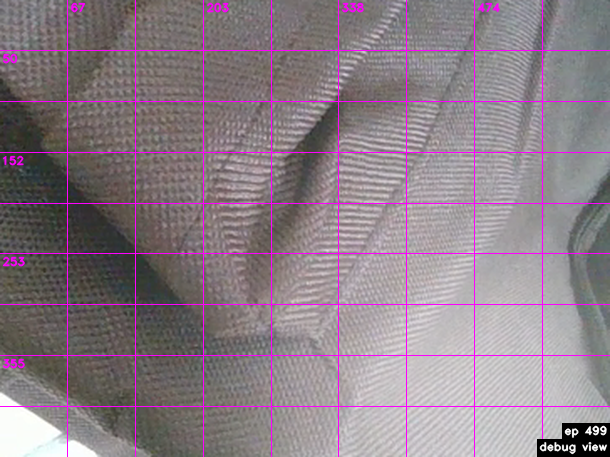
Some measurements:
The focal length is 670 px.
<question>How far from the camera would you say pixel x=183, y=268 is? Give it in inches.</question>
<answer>3.5</answer>
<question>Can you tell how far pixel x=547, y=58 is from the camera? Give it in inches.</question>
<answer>7.6</answer>
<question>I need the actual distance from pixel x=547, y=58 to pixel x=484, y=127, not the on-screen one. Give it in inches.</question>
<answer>1.8</answer>
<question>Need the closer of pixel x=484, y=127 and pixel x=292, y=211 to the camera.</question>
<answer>pixel x=292, y=211</answer>
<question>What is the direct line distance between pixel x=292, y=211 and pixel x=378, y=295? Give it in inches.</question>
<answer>1.2</answer>
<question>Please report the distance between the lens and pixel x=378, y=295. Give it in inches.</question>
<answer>5.0</answer>
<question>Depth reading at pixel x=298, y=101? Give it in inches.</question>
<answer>4.4</answer>
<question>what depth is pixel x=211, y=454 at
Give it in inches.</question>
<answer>3.8</answer>
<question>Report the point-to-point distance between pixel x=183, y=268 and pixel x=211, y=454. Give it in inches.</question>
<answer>1.1</answer>
